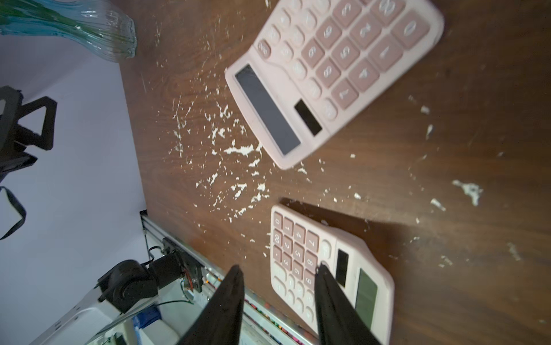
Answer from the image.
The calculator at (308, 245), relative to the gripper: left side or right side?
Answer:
Right.
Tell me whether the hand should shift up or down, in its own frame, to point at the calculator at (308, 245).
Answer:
Down.
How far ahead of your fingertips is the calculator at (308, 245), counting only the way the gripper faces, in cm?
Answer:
Around 8.2cm.
